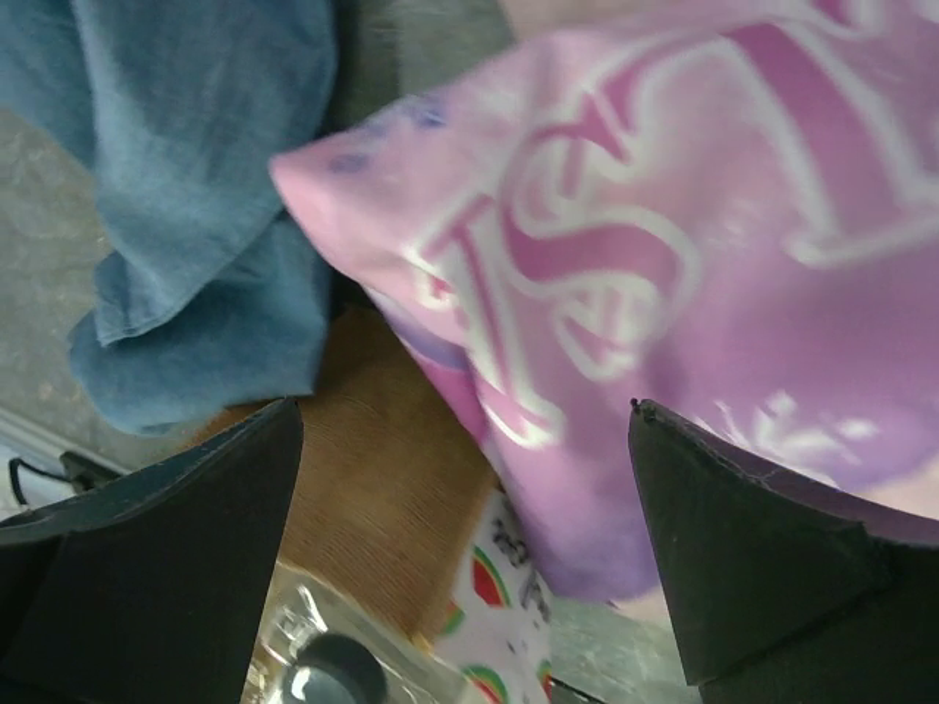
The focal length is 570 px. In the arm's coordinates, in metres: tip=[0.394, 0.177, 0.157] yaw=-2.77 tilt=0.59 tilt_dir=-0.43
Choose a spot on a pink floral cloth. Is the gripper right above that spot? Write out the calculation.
Pink floral cloth: pixel (672, 206)
Going straight down, the gripper lands at: (492, 383)
Offset right in the image ≈ 0.039 m
Offset up in the image ≈ 0.050 m
Image right, in the arm's axes = (cos(yaw), sin(yaw)) = (cos(-2.77), sin(-2.77)) = (-0.932, -0.363)
Image up, in the arm's axes = (-sin(yaw), cos(yaw)) = (0.363, -0.932)
Move = offset right * image right + offset up * image up = 0.039 * (-0.932, -0.363) + 0.050 * (0.363, -0.932) = (-0.018, -0.061) m
Target = tip + move = (0.394, 0.177) + (-0.018, -0.061) = (0.376, 0.116) m
Distance to move = sqrt((-0.018)^2 + (-0.061)^2) = 0.064 m
Lined up (within 0.02 m)? 0.064 >= 0.02, so no
